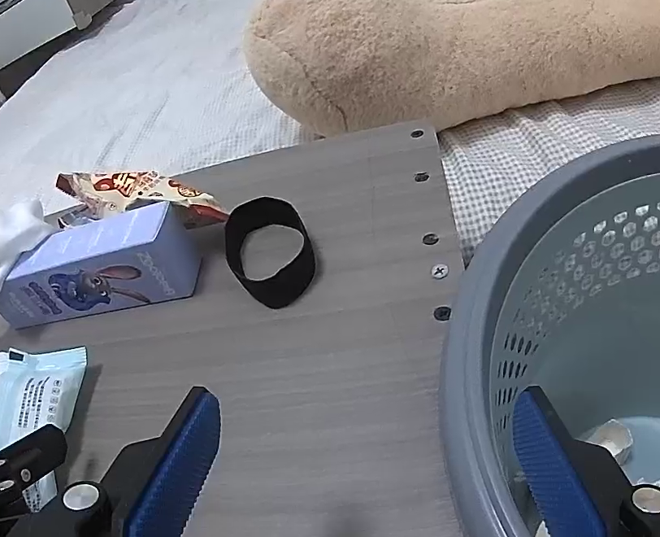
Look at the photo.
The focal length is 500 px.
**Question:** Give me the range from the camera to pixel (395, 352).
**Answer:** Seen from the camera, pixel (395, 352) lies at a depth of 205 mm.

**Question:** is there a packet here
Yes or no?
**Answer:** Yes

